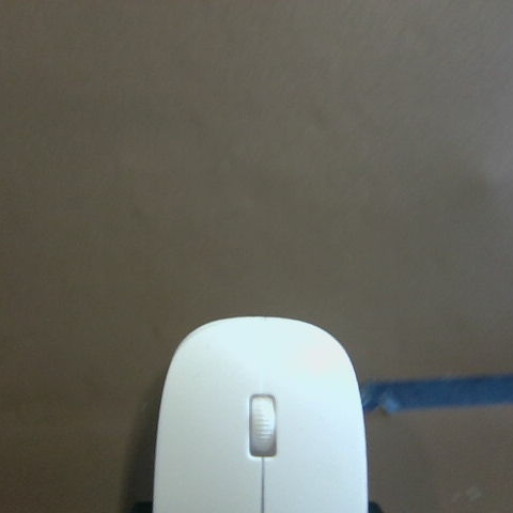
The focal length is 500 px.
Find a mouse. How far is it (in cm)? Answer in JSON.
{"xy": [260, 428], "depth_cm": 12.3}
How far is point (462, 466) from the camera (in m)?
0.165
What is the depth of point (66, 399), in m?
0.161
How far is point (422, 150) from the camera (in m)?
0.165
